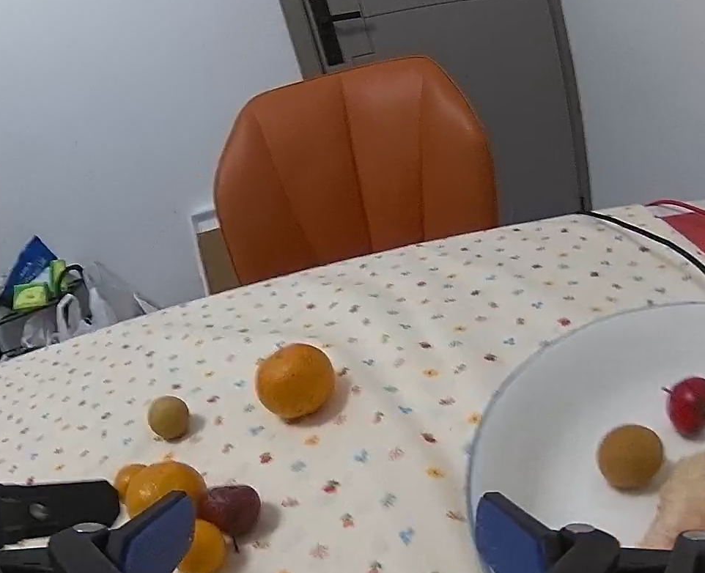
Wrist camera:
the point at <629, 6> depth estimate (m) = 1.160
line length the point at <11, 113> to the point at <505, 533> (m) = 2.218
depth at the point at <505, 533> (m) = 0.104
more remote of the point at <69, 174> and the point at <697, 569> = point at <69, 174>
